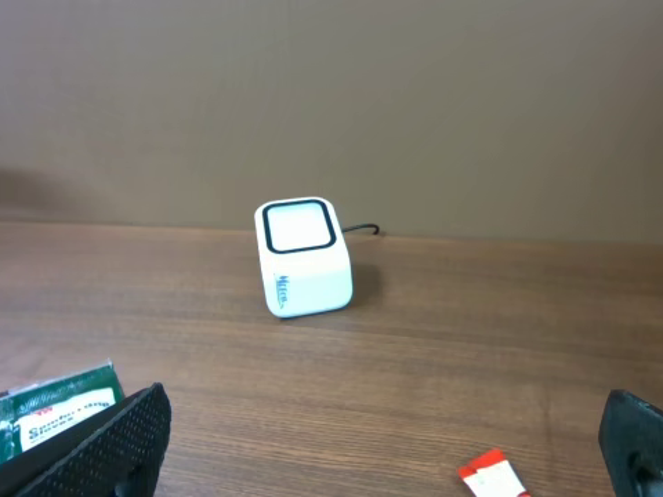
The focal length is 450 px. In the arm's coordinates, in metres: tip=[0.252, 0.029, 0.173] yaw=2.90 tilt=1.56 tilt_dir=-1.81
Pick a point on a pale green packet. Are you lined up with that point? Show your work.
Pale green packet: at (10, 421)
Where the gripper would land if lowered straight down: below the image
Gap right in the image ≈ -0.277 m
Gap up in the image ≈ 0.163 m
Image right, in the arm's axes = (cos(yaw), sin(yaw)) = (cos(2.90), sin(2.90)) = (-0.971, 0.239)
Image up, in the arm's axes = (-sin(yaw), cos(yaw)) = (-0.239, -0.971)
Move = gap right × image right + gap up × image up = -0.277 × (-0.971, 0.239) + 0.163 × (-0.239, -0.971) = (0.230, -0.224) m
New position = tip + move = (0.252, 0.029) + (0.230, -0.224) = (0.482, -0.195) m
Distance to move = √(0.230² + (-0.224)²) = 0.321 m
Lined up (within 0.02 m)? 0.321 ≥ 0.02, so no
